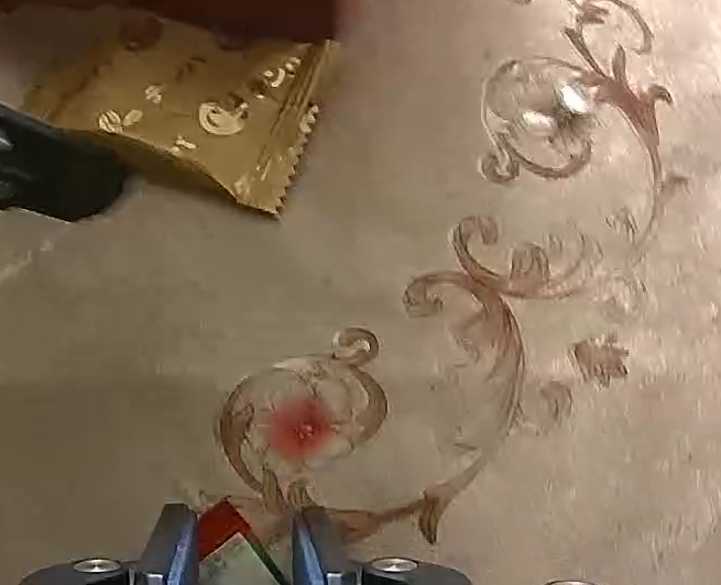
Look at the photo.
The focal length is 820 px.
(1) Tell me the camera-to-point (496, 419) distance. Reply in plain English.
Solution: 167 mm.
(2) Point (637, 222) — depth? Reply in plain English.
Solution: The camera is 183 mm from point (637, 222).
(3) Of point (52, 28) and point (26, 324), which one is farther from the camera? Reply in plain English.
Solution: I'd go with point (52, 28).
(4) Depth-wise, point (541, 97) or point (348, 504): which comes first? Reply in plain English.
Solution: Point (348, 504).
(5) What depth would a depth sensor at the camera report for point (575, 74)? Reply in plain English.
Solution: 201 mm from the camera.
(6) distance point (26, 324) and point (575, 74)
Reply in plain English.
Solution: Around 149 mm.
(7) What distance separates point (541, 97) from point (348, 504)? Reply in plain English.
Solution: They're about 109 mm apart.
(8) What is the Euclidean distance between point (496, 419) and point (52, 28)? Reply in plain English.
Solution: approx 164 mm
